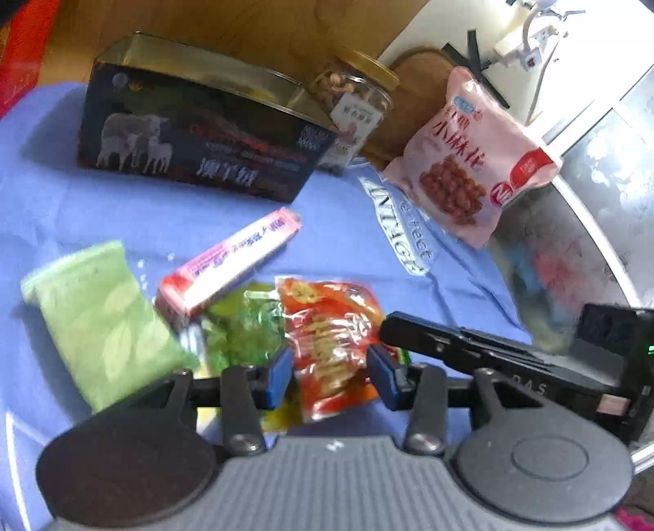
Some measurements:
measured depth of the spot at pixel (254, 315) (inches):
6.6
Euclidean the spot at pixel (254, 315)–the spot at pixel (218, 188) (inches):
4.7
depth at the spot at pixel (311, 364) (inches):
6.1
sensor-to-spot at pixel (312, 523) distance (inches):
1.4
